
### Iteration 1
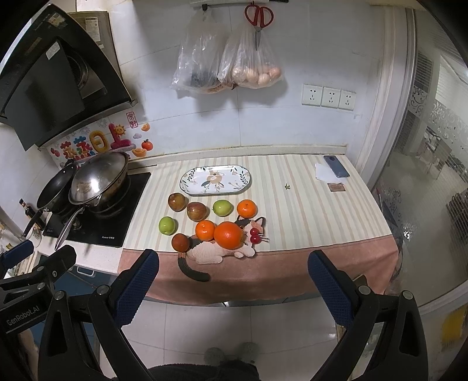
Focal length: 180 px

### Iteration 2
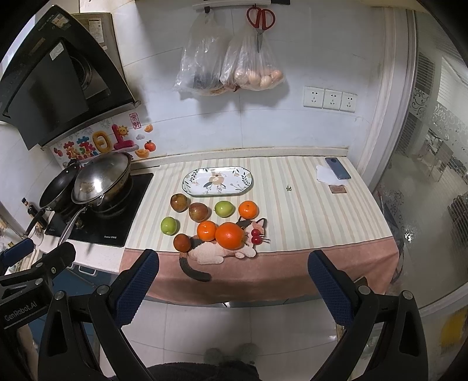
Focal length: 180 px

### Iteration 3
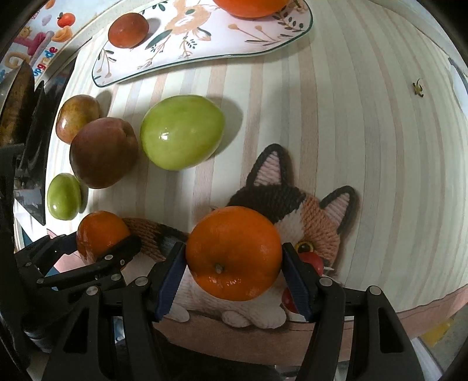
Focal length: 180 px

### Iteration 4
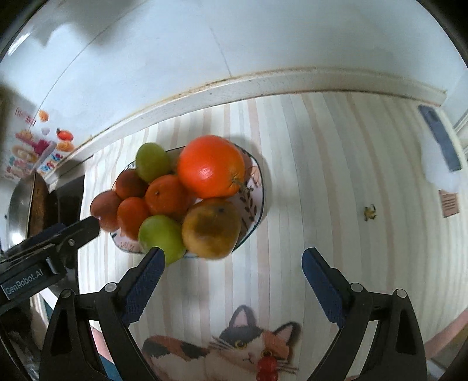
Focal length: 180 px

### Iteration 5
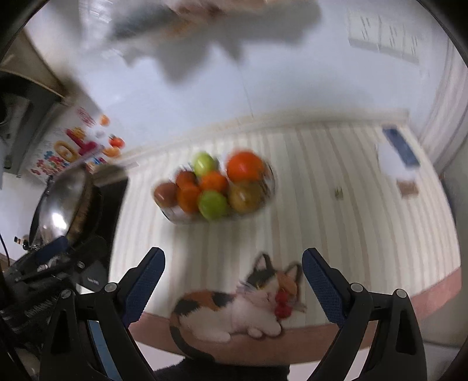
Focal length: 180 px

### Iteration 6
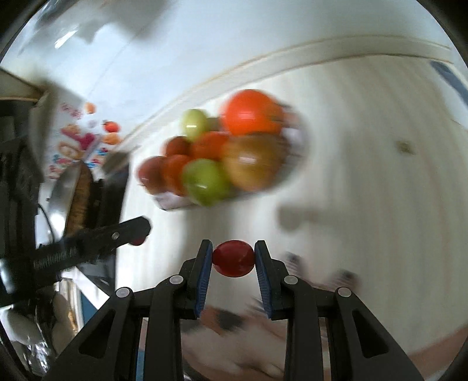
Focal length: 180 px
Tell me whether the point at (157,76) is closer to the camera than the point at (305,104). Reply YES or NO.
NO

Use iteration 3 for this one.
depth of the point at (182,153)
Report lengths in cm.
10.7 cm from the camera.

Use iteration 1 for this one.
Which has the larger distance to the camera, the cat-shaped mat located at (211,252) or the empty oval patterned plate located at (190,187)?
It's the empty oval patterned plate.

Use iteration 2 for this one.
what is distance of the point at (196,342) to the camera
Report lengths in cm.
The depth is 89.1 cm.

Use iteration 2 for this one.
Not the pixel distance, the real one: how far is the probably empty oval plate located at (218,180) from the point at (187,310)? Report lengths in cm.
It's about 93.6 cm.

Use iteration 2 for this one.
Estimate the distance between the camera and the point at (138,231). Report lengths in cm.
59.8 cm, roughly.

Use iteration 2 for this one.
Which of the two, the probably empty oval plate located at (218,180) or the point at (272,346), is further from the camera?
The point at (272,346) is farther.

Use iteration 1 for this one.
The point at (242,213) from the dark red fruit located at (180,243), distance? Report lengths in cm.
Best guess: 21.4 cm.

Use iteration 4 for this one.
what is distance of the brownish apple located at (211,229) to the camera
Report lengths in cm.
About 16.1 cm.

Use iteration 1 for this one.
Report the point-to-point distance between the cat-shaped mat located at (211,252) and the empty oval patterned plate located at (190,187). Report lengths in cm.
Approximately 29.0 cm.

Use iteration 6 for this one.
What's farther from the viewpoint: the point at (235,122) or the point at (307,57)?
The point at (307,57), I'd say.

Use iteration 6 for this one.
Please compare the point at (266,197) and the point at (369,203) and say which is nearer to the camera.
Should be the point at (369,203).

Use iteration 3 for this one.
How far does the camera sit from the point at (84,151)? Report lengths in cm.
The camera is 10.8 cm from the point at (84,151).

